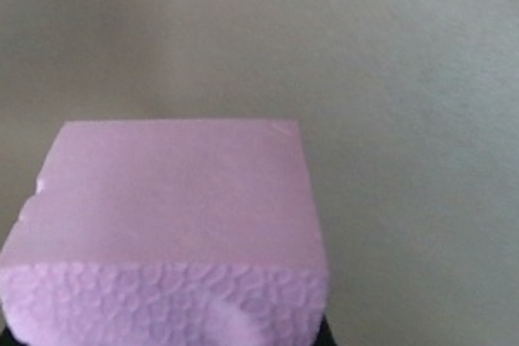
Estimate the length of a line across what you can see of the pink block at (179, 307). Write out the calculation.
Actual size ≈ 5.8 cm
Endpoints: (4, 307), (322, 307)
Size in the image = 322 - 4 = 318 px
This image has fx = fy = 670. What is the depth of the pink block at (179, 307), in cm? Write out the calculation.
Depth = focal length × actual size / size in the image = 670 × 5.8 / 318 = 12.2 cm
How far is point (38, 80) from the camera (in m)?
0.262
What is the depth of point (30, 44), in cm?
25.7
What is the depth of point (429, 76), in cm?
26.7
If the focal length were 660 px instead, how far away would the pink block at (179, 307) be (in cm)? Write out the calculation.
Depth = focal length × actual size / size in the image = 660 × 5.8 / 318 = 12.0 cm
